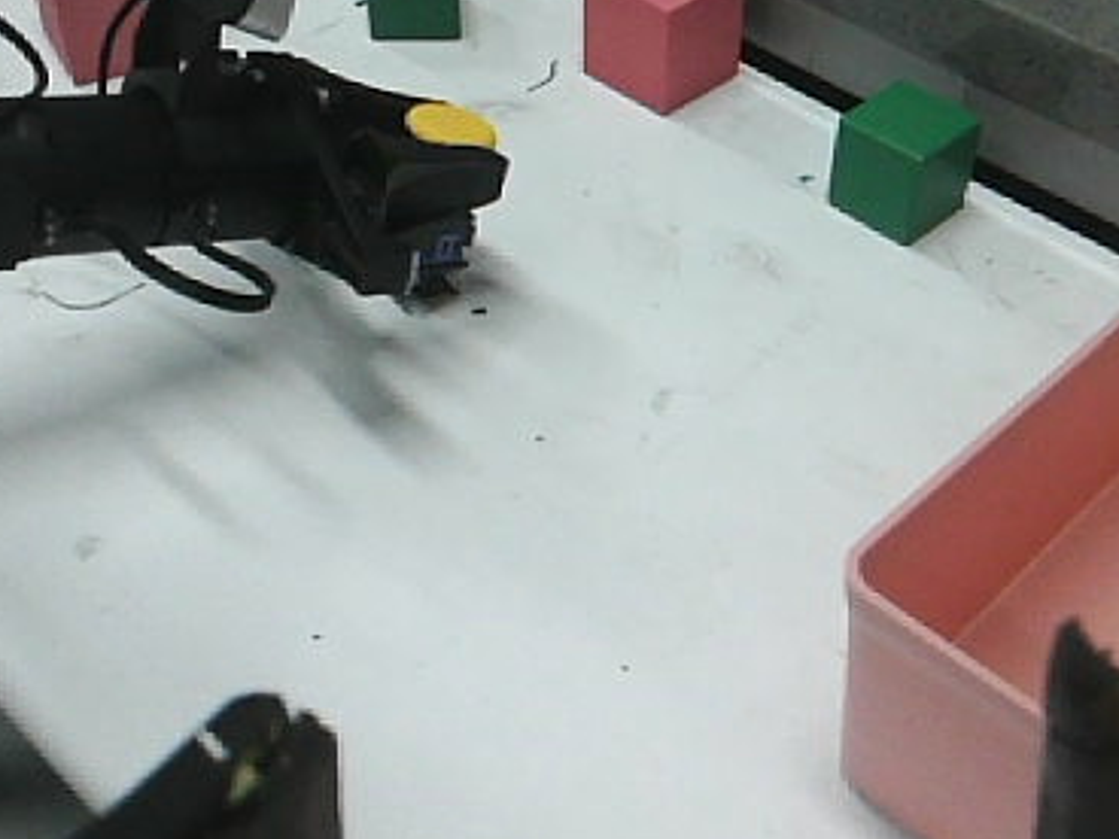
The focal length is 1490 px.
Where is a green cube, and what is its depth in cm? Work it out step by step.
Pixel: (907, 144)
Edge pixels: (872, 226), (930, 96)
Size in the image = √((930 − 872)² + (226 − 96)²) = 142 px
Physical size ≈ 6.5 cm
Distance from the camera = focal length × physical size / size in the image = 1490 × 6.5 / 142 = 68.2 cm
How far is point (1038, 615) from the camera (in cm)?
53.6
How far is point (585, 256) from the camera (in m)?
0.680
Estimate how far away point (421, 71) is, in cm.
78.3
